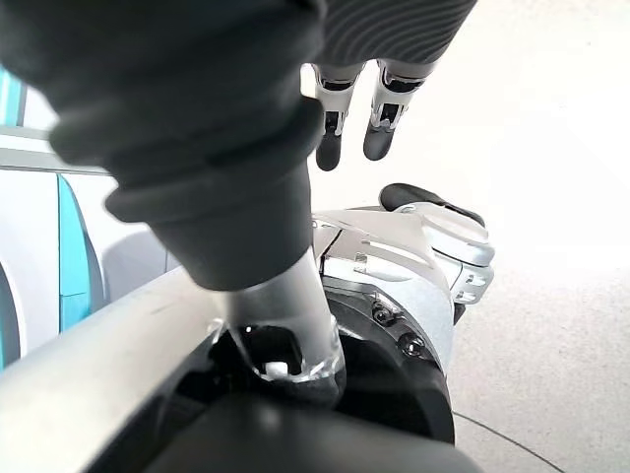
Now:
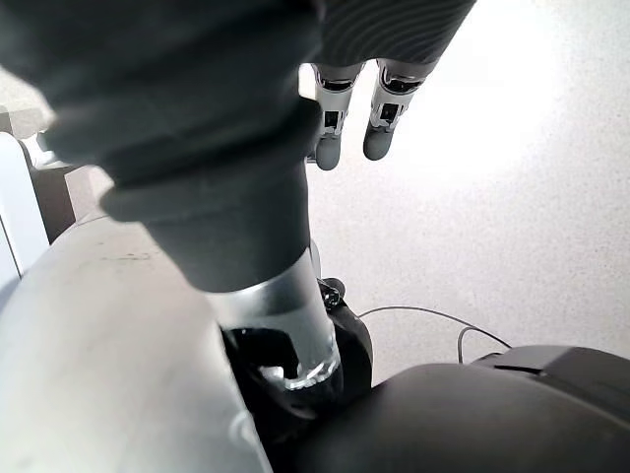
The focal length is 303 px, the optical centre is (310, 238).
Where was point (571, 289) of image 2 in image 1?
out of view
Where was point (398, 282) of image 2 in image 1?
[505, 388]
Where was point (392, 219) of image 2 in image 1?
[518, 319]
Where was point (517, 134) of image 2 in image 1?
out of view
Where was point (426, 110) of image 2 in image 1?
[597, 220]
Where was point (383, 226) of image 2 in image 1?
[505, 323]
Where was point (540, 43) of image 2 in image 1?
out of view
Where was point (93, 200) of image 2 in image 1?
hidden
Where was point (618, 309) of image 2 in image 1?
out of view
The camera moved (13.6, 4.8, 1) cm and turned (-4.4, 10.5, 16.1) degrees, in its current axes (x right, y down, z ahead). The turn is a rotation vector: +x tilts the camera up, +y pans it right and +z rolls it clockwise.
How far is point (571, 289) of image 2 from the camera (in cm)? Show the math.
Same point in image 1: out of view, so can't triangulate
Depth ≈ 60.7 cm
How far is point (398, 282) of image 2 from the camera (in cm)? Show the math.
Same point in image 1: (505, 388)
Lens distortion: small
Without the rotation = (505, 388) rotated by (4.4, -10.5, -16.1) degrees = (456, 303)
Shift in x = 456 − 398 = 58 px
Pixels from centre = 456 − 310 = 146 px
Depth = (focal length × move right − pixels from centre × move ahead) / shift = (303 × 13.6 − 146 × 1) / 58 = (4120.8 − 146) / 58 = 3974.8 / 58 = 68.5 cm
